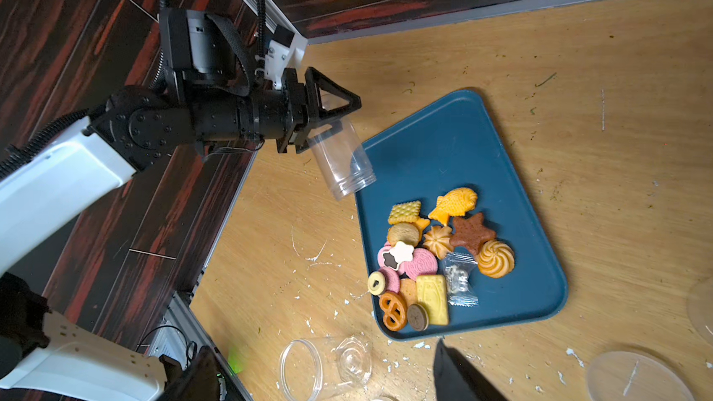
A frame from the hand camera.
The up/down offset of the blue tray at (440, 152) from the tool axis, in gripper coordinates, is 1.4 inches down.
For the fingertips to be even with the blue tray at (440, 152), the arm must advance 13.8 inches.
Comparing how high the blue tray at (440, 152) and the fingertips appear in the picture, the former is higher.
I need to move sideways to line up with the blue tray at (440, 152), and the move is 6.9 inches right.
